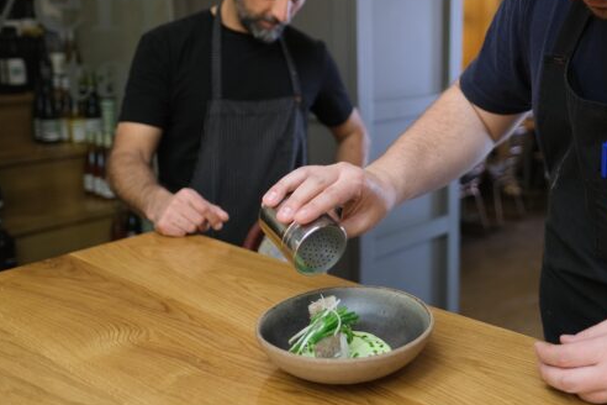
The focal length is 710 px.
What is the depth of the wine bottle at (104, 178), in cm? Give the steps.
Opposite edges: (104, 132), (107, 199)
Actual size: about 32.7 cm
Apparent size = sqrt((107 - 104)^2 + (199 - 132)^2) = 67 px
Distance = focal length * actual size / apparent size = 710 * 32.7 / 67 = 346.5 cm
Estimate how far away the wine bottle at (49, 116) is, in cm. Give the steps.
Opposite edges: (47, 81), (51, 143)
Actual size: about 29.8 cm
Apparent size = sqrt((51 - 47)^2 + (143 - 81)^2) = 62 px
Distance = focal length * actual size / apparent size = 710 * 29.8 / 62 = 341.3 cm
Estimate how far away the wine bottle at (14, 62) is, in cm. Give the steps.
Opposite edges: (11, 27), (16, 90)
Actual size: about 29.4 cm
Apparent size = sqrt((16 - 11)^2 + (90 - 27)^2) = 63 px
Distance = focal length * actual size / apparent size = 710 * 29.4 / 63 = 331.3 cm
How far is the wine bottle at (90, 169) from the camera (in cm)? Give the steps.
Opposite edges: (93, 139), (88, 192)
Actual size: about 26.6 cm
Apparent size = sqrt((93 - 88)^2 + (192 - 139)^2) = 53 px
Distance = focal length * actual size / apparent size = 710 * 26.6 / 53 = 356.3 cm
